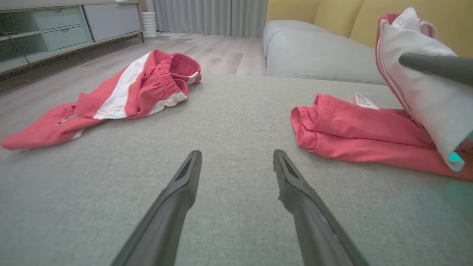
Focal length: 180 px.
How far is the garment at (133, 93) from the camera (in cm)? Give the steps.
Actual size ≈ 25.3 cm
Opposite edges: (40, 146), (194, 60)
Size in the image = √((194 − 40)² + (146 − 60)²) = 176 px
Depth = focal length × actual size / size in the image = 180 × 25.3 / 176 = 25.9 cm
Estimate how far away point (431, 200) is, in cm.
16.1
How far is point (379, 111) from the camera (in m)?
0.206
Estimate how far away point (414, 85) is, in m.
0.166
